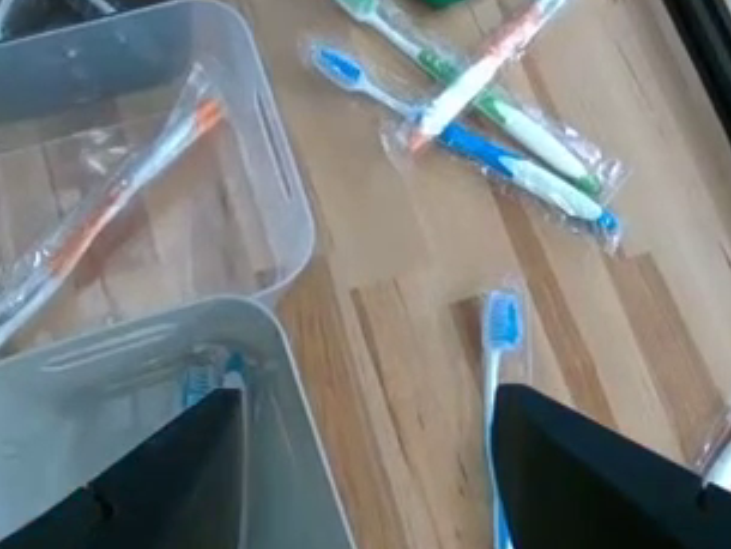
Operator: How far are the spot at pixel (x=672, y=509) and the spot at pixel (x=590, y=243) from each other? [metres] Roughly is fine.
Robot: 0.36 m
Operator: the depth at the spot at pixel (x=154, y=65)? [metres] Roughly is fine.
Robot: 0.38 m
Operator: Give me the depth of the spot at pixel (x=365, y=173). [metres] Roughly is fine.
Robot: 0.42 m
Operator: Please determine how far apart the spot at pixel (x=365, y=173) and the spot at pixel (x=710, y=104) are. [metres] Roughly is fine.
Robot: 0.20 m
Operator: Depth check: is the spot at pixel (x=487, y=535) in front of the spot at pixel (x=672, y=509) from the camera's point of view? Write 1 for yes and 0 for no.
Robot: 0
